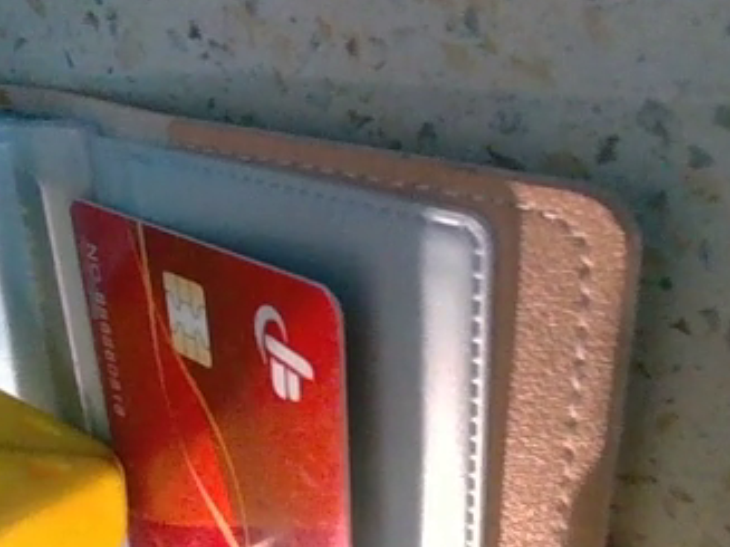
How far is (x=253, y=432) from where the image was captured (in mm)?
103

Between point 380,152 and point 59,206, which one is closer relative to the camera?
point 380,152

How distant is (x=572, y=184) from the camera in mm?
75

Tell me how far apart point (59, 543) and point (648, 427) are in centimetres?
7.9

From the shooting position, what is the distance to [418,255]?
8.1cm

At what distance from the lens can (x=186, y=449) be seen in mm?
115

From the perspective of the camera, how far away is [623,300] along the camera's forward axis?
0.07 meters

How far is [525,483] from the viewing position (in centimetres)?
8.3

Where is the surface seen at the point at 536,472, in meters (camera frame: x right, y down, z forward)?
(0.016, 0.019, 0.082)

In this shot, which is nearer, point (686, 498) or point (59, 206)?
point (686, 498)

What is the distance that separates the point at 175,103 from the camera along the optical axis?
113 millimetres

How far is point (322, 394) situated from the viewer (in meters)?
0.09

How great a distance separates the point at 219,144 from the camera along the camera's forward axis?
3.95 inches

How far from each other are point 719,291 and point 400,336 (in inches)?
1.14

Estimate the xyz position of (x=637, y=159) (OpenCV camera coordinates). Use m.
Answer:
(0.024, -0.010, 0.077)

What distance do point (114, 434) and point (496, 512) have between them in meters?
0.07

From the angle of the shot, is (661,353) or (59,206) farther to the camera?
(59,206)

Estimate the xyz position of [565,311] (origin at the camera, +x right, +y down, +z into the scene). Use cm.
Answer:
(1.7, 0.3, 7.5)

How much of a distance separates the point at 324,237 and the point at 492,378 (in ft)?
0.07

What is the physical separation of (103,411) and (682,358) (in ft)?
0.28
